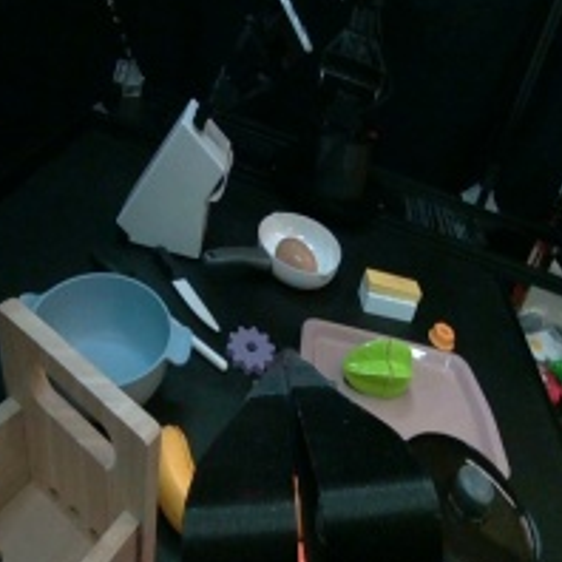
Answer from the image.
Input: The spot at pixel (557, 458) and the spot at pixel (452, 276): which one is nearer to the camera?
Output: the spot at pixel (557, 458)
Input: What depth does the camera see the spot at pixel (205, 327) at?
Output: 50.6 centimeters
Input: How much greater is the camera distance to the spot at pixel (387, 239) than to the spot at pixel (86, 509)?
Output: 44.4 centimeters
